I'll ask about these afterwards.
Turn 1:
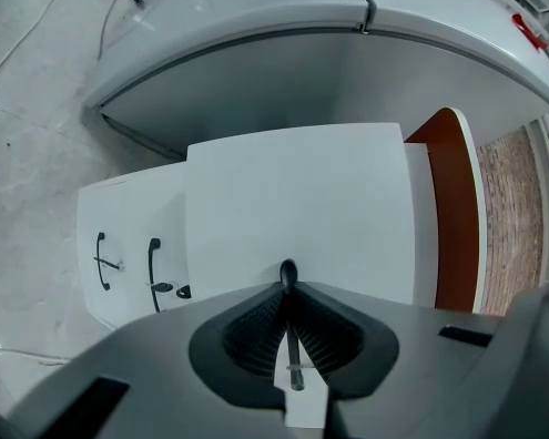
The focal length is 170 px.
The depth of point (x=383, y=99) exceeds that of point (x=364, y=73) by 0.072 m.
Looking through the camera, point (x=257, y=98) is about 0.352 m away.
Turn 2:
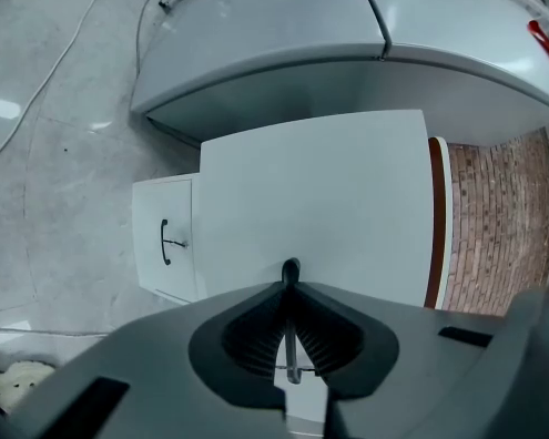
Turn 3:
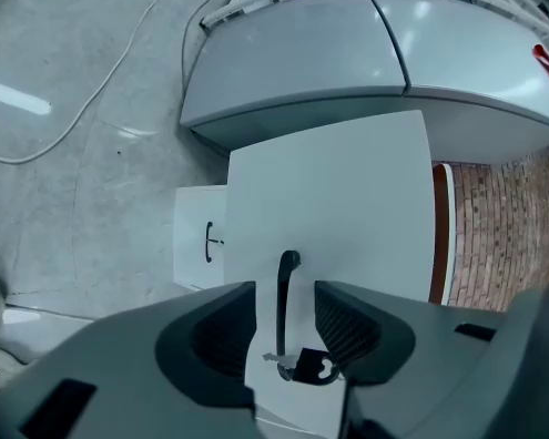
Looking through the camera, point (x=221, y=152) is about 0.735 m away.
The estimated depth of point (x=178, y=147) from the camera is 0.553 m.
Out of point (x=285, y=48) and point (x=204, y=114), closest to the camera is point (x=285, y=48).
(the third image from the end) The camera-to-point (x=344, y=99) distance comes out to 0.339 m.
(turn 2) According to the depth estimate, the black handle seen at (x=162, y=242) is 0.402 m from the camera.
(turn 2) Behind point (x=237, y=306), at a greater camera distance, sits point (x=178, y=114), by 0.372 m.
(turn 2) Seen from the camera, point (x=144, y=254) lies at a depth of 0.461 m.
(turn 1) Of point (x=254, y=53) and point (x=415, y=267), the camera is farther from point (x=254, y=53).
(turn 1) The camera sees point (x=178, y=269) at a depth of 0.216 m.
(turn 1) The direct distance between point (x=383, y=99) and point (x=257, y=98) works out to 0.328 m.
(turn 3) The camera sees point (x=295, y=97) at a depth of 0.341 m.
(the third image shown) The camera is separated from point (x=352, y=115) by 0.390 m.
